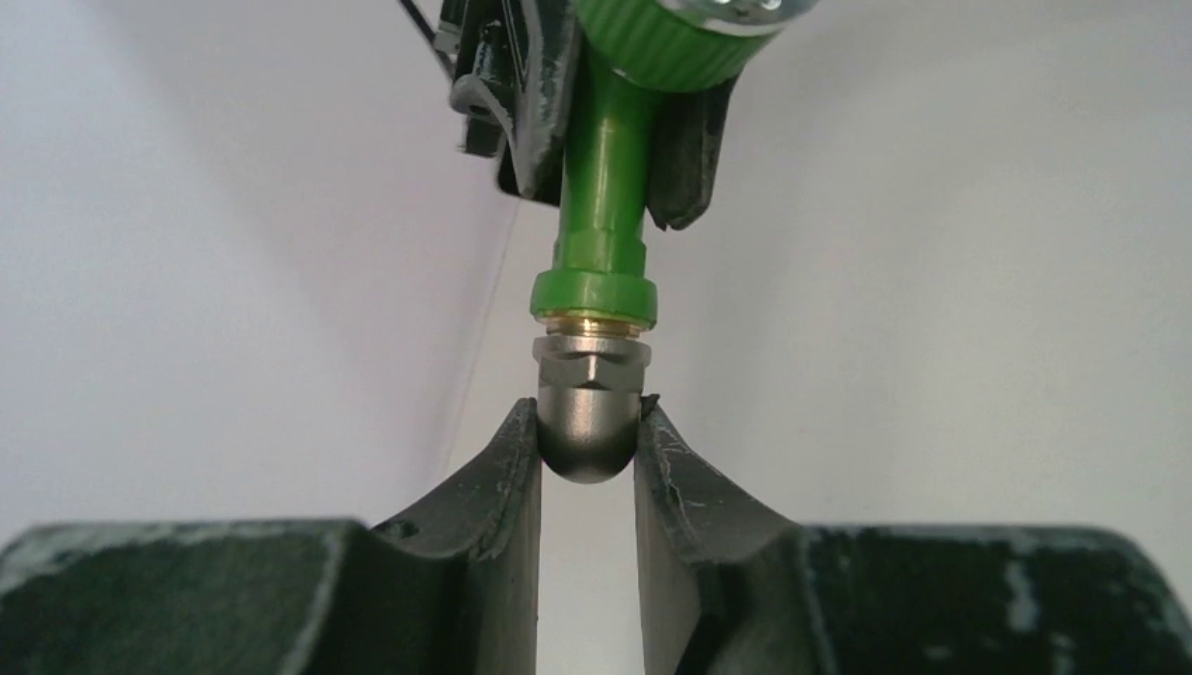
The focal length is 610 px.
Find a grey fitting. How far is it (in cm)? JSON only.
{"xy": [589, 366], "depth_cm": 12.7}
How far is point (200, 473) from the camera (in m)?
0.587
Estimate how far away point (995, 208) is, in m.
0.325
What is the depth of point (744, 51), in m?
0.095
